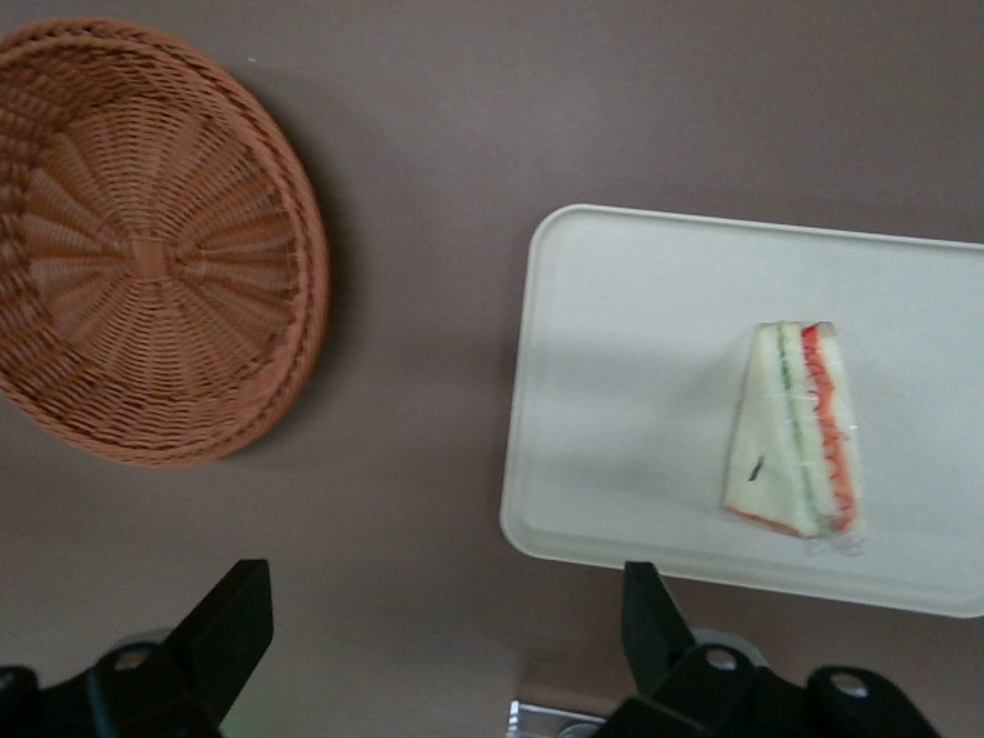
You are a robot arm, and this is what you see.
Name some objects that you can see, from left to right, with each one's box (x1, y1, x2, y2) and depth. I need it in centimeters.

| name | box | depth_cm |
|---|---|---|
| brown wicker basket | [0, 18, 327, 466] | 43.2 |
| white tray | [501, 206, 984, 617] | 42.0 |
| wrapped sandwich | [724, 323, 864, 538] | 36.6 |

